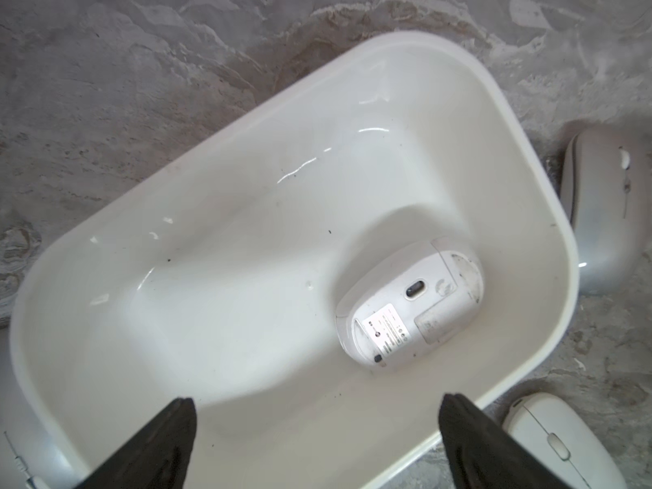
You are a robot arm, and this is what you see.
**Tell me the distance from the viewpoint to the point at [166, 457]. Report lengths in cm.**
7.4 centimetres.

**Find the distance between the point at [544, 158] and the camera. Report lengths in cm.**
20.4 centimetres.

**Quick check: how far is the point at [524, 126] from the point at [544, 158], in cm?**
2.7 centimetres.

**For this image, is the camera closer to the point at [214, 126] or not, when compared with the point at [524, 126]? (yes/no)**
Yes.

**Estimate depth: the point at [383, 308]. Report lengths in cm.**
16.2 centimetres.

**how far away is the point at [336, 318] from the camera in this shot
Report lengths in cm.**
17.2 centimetres.

